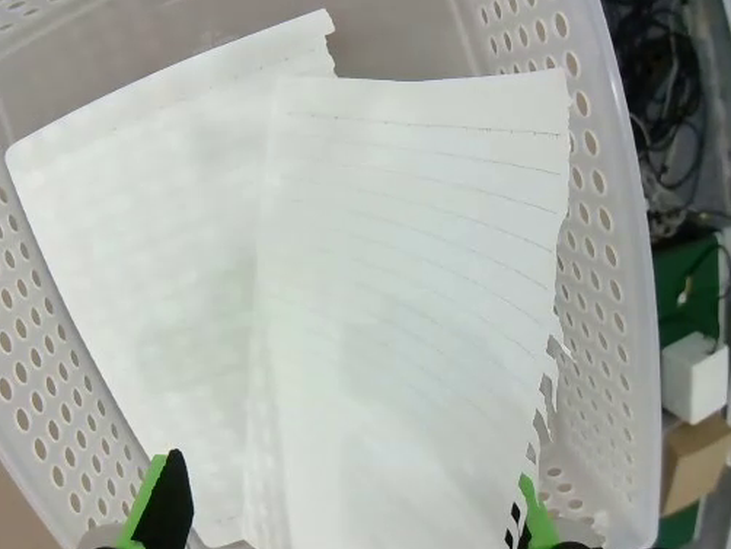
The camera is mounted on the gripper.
Input: Is pixel (724,517) nearer to the camera than pixel (670,305), or the other way round?
Output: pixel (670,305)
Input: Is pixel (669,319) nearer to the camera than pixel (61,25), or the other way round?
Output: pixel (61,25)
Input: How much distance separates the camera from pixel (310,172)? Round it.
Output: 18 centimetres
